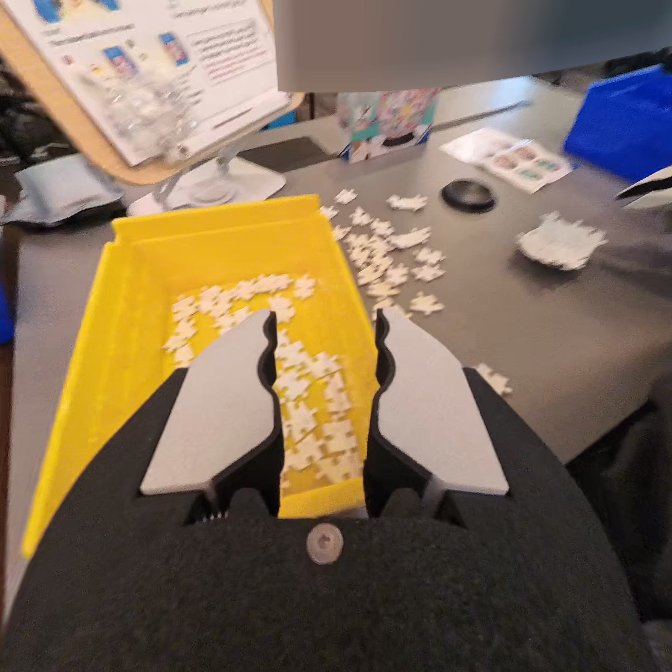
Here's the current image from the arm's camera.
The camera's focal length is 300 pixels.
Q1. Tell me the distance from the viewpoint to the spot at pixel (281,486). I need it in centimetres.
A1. Around 25.8 centimetres.

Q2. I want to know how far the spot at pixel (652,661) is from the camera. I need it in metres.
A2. Around 0.043 metres.

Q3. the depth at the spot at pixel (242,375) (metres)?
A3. Around 0.088 metres.

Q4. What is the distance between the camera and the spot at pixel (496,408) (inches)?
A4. Around 3.1 inches.

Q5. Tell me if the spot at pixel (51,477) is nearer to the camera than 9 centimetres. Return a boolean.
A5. False

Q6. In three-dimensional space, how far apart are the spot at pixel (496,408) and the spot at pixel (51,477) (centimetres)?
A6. Around 23.0 centimetres.

